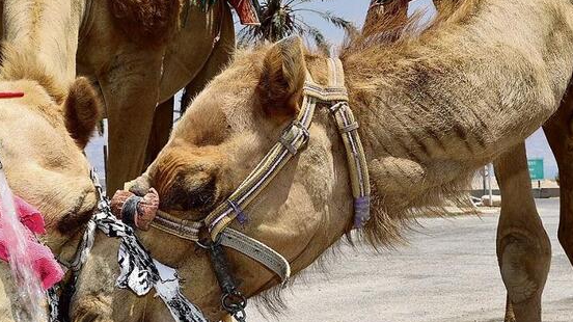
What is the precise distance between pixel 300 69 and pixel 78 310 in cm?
82

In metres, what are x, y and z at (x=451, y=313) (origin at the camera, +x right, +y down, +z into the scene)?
(1.28, 1.18, 7.39)

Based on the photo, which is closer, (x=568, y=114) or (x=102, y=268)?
(x=102, y=268)

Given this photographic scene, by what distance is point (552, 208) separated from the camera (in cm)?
2829

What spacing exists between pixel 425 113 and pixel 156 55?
125 inches

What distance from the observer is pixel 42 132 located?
302 cm

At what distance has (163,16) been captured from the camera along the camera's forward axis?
5.34 m

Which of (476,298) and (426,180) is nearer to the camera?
(426,180)

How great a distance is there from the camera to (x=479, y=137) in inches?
102

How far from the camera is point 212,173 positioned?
7.70 ft

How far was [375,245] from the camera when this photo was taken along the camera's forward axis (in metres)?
2.65

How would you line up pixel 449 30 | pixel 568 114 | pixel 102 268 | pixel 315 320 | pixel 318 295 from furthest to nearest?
pixel 318 295, pixel 315 320, pixel 568 114, pixel 449 30, pixel 102 268

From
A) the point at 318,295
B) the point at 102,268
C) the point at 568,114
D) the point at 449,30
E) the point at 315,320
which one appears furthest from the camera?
the point at 318,295

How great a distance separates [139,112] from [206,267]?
3.21 meters

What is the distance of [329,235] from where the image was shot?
2516 millimetres

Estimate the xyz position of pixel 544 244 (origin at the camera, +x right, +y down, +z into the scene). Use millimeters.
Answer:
(1041, 339, 3867)

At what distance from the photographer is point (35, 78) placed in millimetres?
3415

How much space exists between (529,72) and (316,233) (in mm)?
775

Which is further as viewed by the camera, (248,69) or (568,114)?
(568,114)

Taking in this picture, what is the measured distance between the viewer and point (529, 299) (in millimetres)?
3756

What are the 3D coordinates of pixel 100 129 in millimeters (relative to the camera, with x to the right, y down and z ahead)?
(-737, -125, 3675)

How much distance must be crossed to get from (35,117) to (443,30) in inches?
53.2

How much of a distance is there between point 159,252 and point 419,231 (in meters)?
0.95
